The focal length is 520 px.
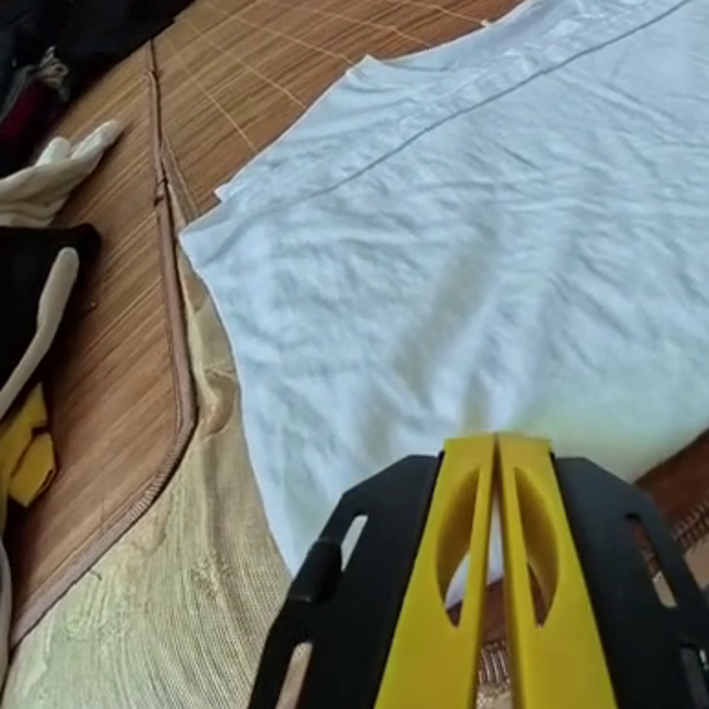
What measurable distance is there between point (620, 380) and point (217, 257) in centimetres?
37.0

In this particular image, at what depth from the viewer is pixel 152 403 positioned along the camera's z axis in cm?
42.0

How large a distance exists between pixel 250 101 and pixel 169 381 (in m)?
0.467

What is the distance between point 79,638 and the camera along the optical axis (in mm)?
297

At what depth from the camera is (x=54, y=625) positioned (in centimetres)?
34.4

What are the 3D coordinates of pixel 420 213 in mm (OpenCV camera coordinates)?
(43, -101, 366)

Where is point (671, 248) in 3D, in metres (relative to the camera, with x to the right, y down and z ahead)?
(0.157, -0.061, 0.231)

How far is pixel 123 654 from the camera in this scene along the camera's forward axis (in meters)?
0.250

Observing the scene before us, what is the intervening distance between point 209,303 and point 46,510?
247 millimetres

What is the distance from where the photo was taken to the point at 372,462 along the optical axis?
23.0cm

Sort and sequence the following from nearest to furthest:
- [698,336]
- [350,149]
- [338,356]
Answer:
1. [698,336]
2. [338,356]
3. [350,149]

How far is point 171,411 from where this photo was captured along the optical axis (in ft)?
1.311

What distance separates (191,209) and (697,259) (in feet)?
1.743

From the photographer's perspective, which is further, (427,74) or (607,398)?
(427,74)

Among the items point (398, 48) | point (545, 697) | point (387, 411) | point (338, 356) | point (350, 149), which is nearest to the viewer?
point (545, 697)

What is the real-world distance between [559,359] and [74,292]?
64.3 centimetres

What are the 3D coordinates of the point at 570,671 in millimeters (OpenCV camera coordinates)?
(29, 44, 59)

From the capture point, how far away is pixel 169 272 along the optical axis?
53.4 centimetres

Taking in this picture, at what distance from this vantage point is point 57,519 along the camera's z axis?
426 mm

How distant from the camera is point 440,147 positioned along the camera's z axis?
16.33 inches

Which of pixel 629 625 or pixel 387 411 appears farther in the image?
pixel 387 411

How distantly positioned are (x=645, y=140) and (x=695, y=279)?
0.153 m

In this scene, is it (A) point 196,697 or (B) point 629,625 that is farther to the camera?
(A) point 196,697
